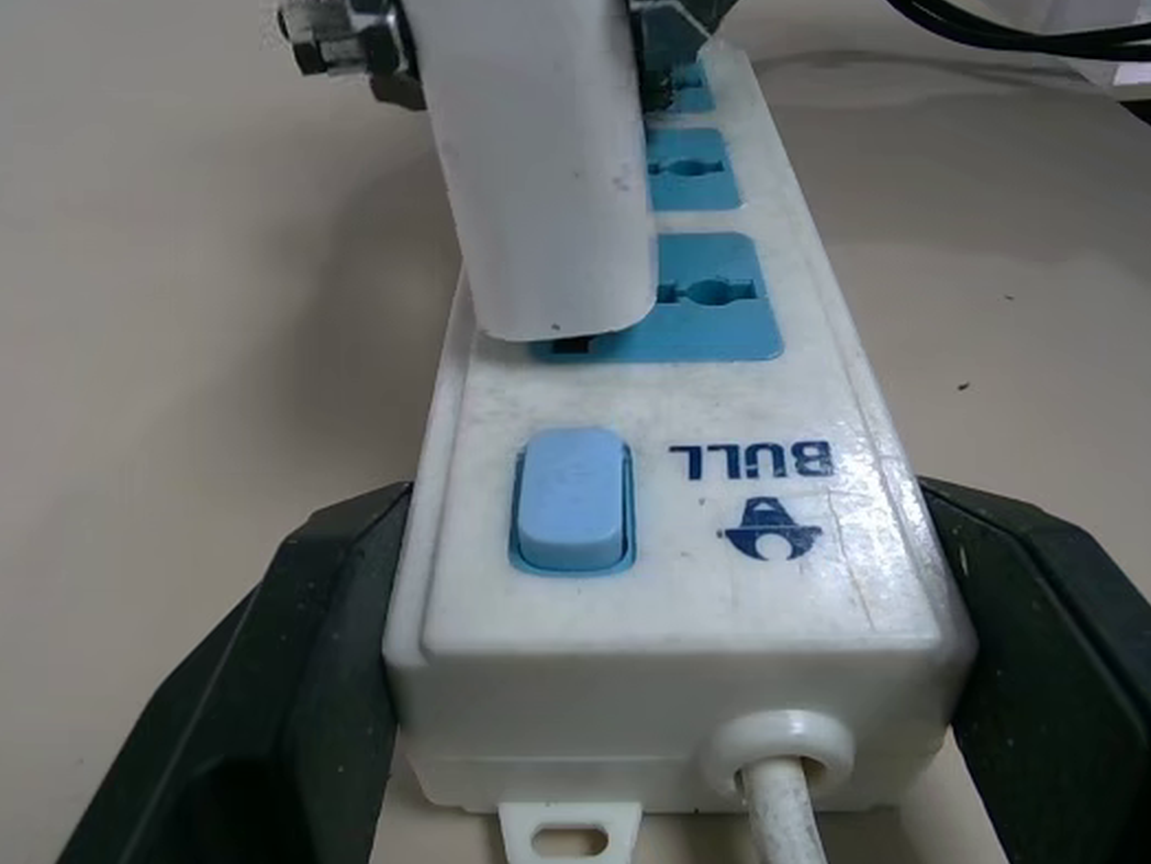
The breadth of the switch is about 11 mm.
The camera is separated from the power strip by 86 mm.
